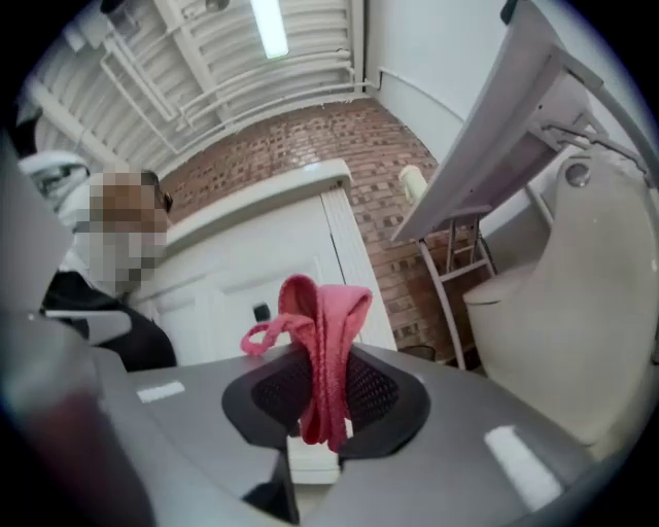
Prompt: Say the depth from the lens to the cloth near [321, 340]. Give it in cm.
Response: 9.3 centimetres

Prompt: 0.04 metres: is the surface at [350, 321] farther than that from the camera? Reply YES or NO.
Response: YES

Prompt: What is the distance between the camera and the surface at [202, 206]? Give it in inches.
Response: 40.1 inches

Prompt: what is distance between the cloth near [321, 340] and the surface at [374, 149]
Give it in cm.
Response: 136.8 centimetres

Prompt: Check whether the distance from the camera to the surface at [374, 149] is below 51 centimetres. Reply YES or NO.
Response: NO

